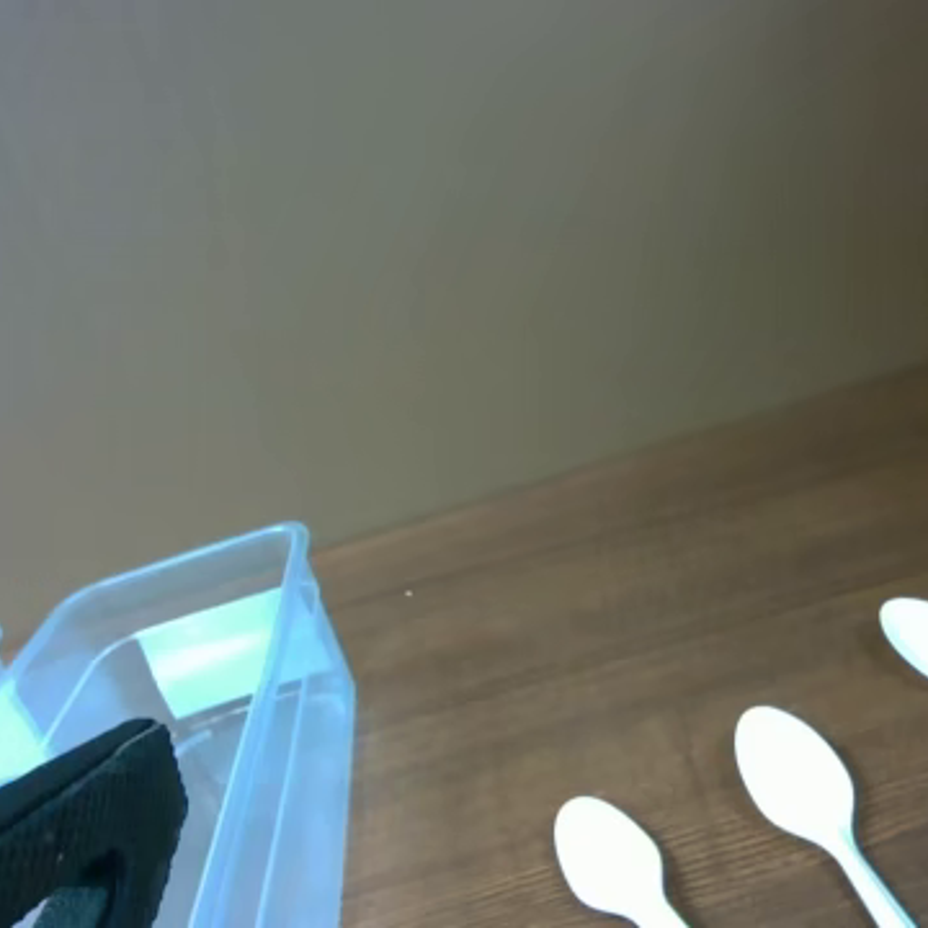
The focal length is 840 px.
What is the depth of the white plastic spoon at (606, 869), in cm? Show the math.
True size ≈ 3.5 cm
Edges: (569, 883), (659, 851)
Size in pixels = sqrt((659 - 569)^2 + (883 - 851)^2) = 96 px
Depth = focal length * true size / size in pixels = 840 * 3.5 / 96 = 30.6 cm
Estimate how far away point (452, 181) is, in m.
0.55
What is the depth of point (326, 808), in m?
0.35
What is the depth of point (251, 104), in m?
0.52
